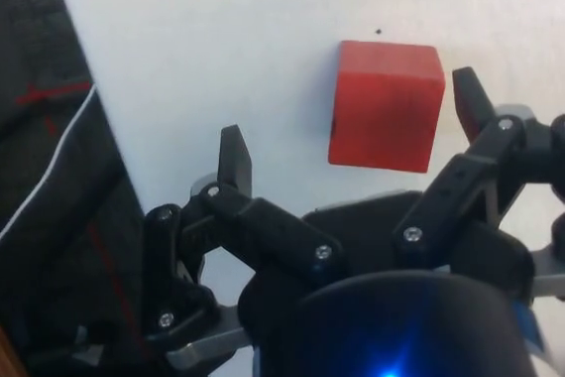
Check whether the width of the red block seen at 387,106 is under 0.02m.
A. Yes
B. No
B

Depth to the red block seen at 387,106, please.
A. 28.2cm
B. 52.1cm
A

